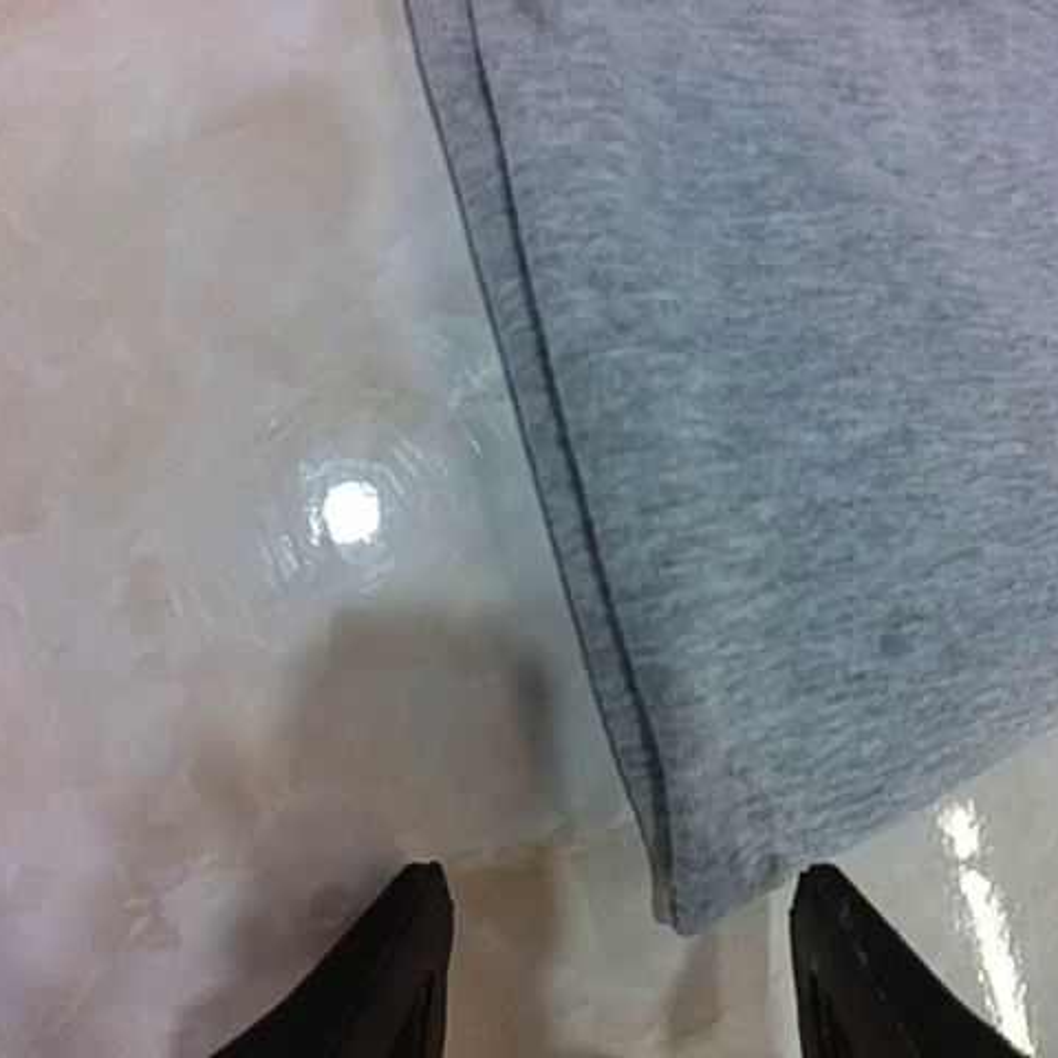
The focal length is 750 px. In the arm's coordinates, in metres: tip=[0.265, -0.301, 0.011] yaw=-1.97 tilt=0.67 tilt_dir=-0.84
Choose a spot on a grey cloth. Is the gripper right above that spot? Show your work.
Grey cloth: pixel (904, 417)
Spot straight below the gripper: (596, 882)
Offset right in the picture ≈ 0.057 m
Offset up in the picture ≈ 0.075 m
Picture right, in the arm's axes = (cos(yaw), sin(yaw)) = (cos(-1.97), sin(-1.97)) = (-0.389, -0.921)
Picture up, in the arm's axes = (-sin(yaw), cos(yaw)) = (0.921, -0.389)
Move = offset right × picture right + offset up × picture up = 0.057 × (-0.389, -0.921) + 0.075 × (0.921, -0.389) = (0.047, -0.082) m
New position = tip + move = (0.265, -0.301) + (0.047, -0.082) = (0.312, -0.383) m
Distance to move = √(0.047² + (-0.082)²) = 0.095 m
Lined up (within 0.02 m)? 0.095 ≥ 0.02, so no
